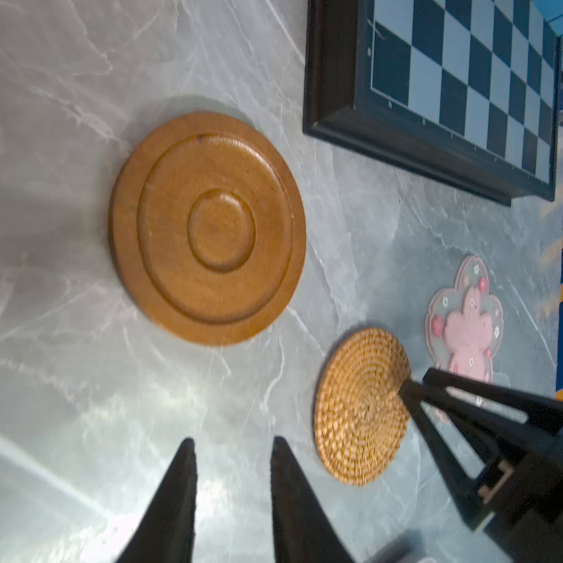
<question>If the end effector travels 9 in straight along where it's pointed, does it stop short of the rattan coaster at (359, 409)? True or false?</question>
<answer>False</answer>
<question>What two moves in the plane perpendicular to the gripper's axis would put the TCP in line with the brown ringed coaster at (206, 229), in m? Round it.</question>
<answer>To center the brown ringed coaster at (206, 229) on the tool axis, the gripper moves 0.01 m left and 0.04 m up.</answer>
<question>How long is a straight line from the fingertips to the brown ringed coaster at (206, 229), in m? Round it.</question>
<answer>The gap between the jaw tips and the brown ringed coaster at (206, 229) is about 0.10 m.</answer>
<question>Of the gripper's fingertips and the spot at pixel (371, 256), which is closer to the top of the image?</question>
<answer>The spot at pixel (371, 256) is nearer the top of the image than the gripper's fingertips.</answer>
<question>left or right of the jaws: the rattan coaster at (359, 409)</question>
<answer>The lateral correction needed for the rattan coaster at (359, 409) is to the right.</answer>
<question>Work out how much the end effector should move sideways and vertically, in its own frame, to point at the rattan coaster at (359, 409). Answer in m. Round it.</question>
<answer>To line the gripper up with the rattan coaster at (359, 409) in its own frame, it should move 0.09 m right and 0.09 m down.</answer>
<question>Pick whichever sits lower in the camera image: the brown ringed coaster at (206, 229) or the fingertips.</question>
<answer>The fingertips are lower in the camera image.</answer>
